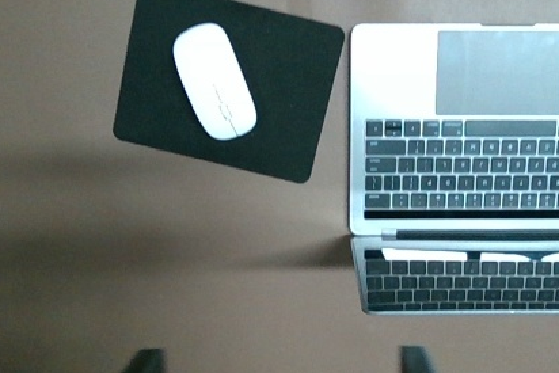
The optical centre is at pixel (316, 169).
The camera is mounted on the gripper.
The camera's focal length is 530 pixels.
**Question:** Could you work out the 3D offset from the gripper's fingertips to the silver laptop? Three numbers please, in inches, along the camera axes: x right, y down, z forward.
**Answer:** (7.7, -3.7, 14.3)

